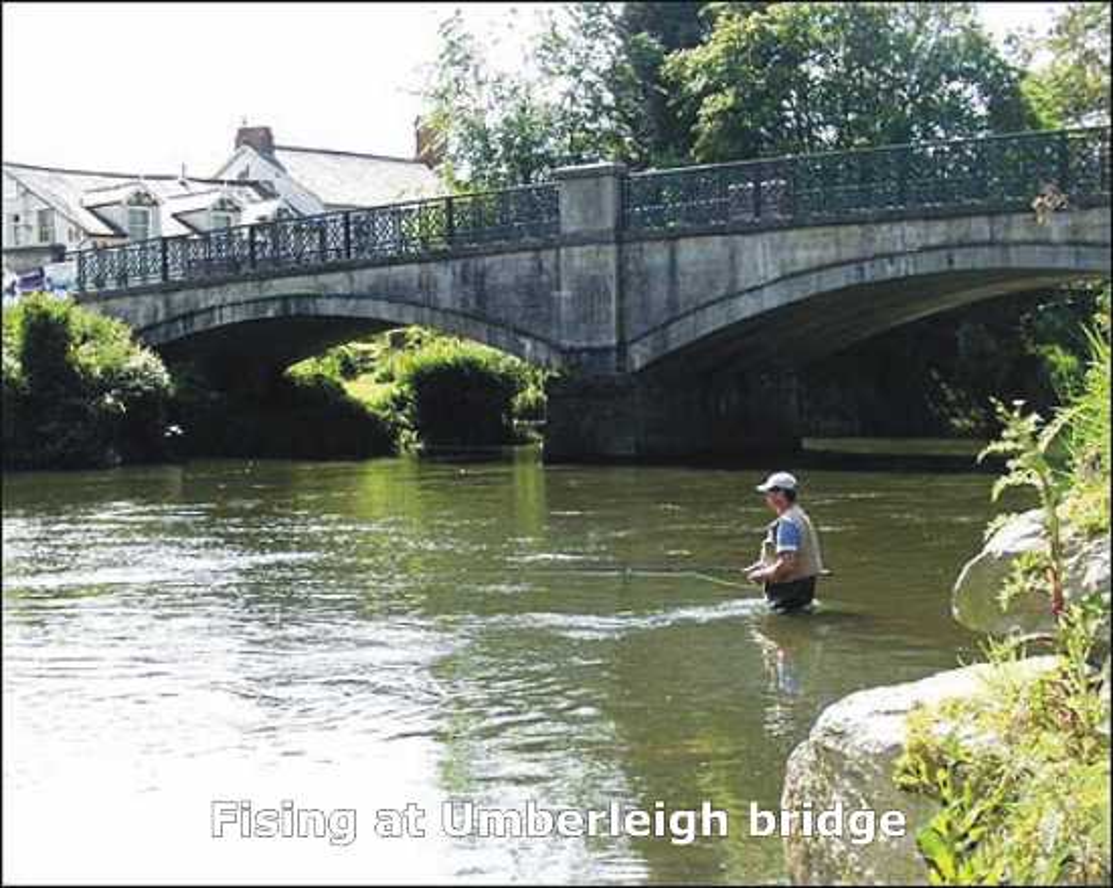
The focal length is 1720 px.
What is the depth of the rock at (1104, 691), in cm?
527.0
